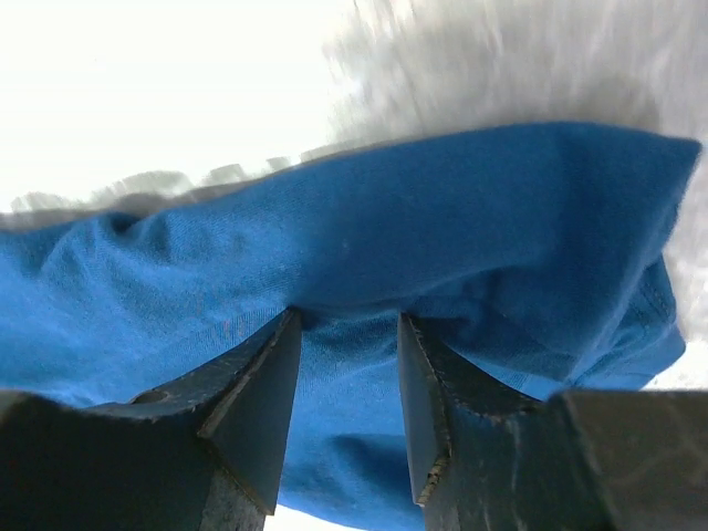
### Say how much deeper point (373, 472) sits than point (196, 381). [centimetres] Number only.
11.2

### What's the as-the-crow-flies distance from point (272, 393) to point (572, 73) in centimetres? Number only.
10.0

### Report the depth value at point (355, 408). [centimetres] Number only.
17.5

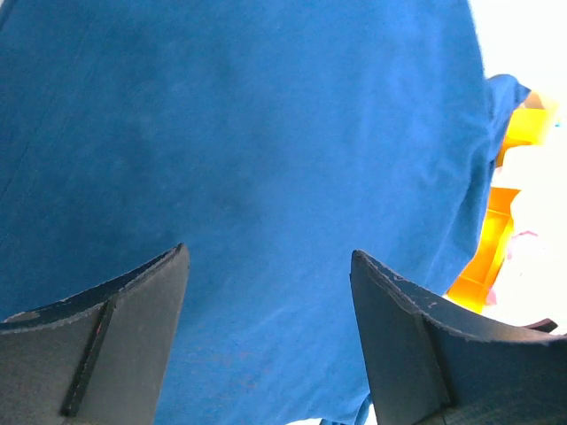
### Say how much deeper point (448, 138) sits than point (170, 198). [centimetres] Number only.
22.1

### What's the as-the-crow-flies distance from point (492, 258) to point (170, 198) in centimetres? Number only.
58.4

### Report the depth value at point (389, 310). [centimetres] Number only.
9.5

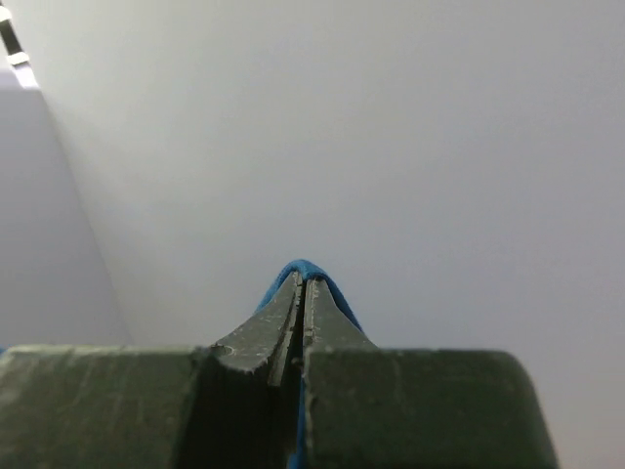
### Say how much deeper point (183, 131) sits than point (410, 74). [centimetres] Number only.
19.6

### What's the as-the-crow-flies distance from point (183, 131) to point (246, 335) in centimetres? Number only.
70.0

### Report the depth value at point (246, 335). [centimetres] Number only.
8.6

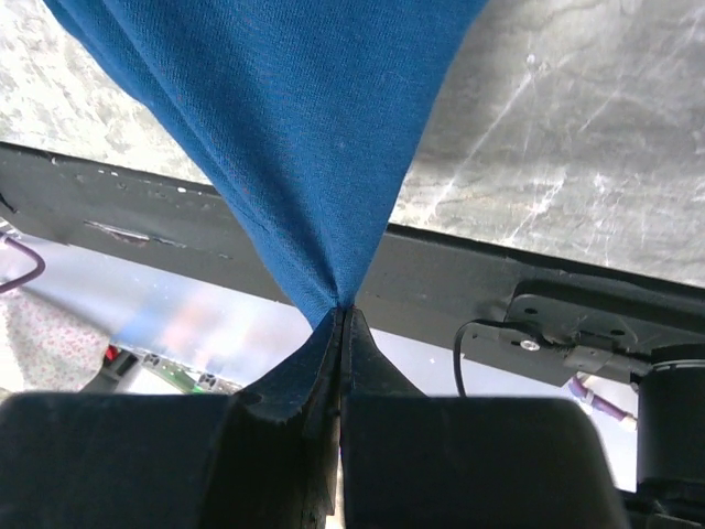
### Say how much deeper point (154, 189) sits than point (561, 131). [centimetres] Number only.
12.8

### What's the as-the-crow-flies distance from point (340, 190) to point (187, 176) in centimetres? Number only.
14.4

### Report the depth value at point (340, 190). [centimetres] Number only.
13.9

